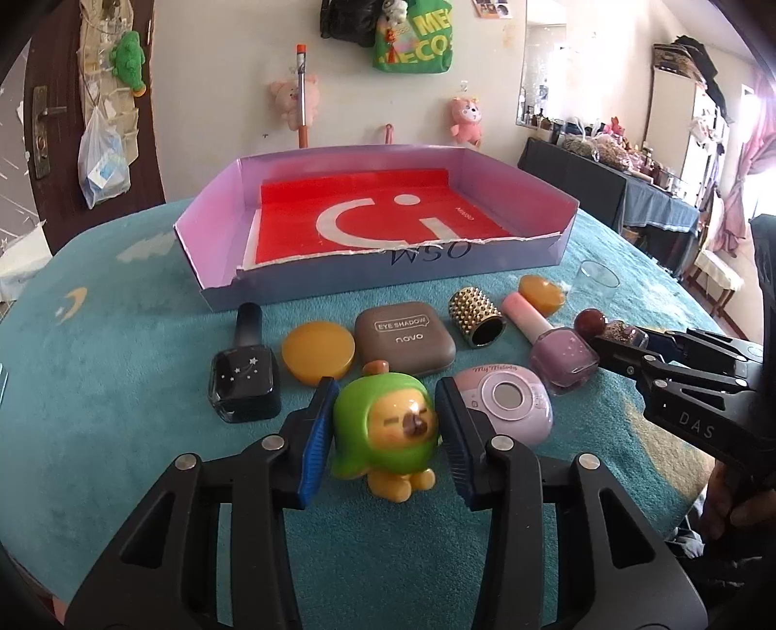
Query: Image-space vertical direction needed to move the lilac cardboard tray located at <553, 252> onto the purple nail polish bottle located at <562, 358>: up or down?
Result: Down.
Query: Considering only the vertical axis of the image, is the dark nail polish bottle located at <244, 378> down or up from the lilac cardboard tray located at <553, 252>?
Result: Down.
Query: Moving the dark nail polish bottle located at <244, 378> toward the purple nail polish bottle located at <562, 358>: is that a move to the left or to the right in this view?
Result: Right.
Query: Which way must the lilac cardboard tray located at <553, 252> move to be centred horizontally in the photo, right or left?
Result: Left.
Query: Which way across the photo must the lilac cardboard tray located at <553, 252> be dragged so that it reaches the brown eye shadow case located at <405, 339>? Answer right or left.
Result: Left.
